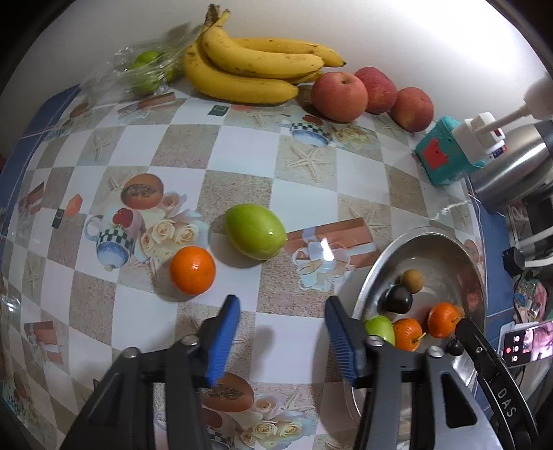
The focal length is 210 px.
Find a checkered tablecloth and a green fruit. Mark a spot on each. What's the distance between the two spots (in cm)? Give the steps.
Checkered tablecloth: at (242, 149), depth ≈ 20.2 cm
Green fruit: at (255, 231), depth ≈ 15.0 cm
Difference in the image plane ≈ 9.1 cm
Depth difference = 20.2 - 15.0 = 5.2 cm
Total distance = sqrt(difference in the image plane^2 + depth difference^2) = sqrt(9.1^2 + 5.2^2) = 10.5 cm
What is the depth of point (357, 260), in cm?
19.4
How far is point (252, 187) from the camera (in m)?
0.193
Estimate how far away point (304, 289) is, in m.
0.179
